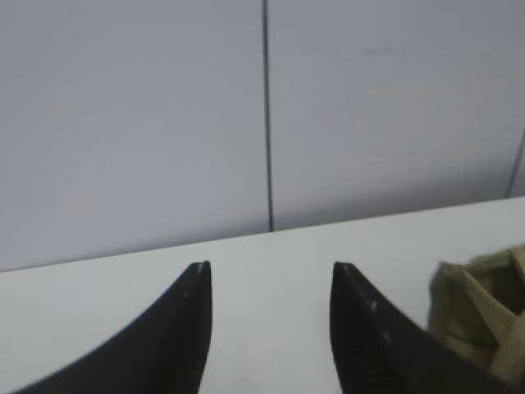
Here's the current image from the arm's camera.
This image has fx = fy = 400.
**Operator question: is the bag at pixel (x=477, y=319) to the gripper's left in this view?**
no

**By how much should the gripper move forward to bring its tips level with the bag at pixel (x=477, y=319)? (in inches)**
I'd say 2.2 inches.

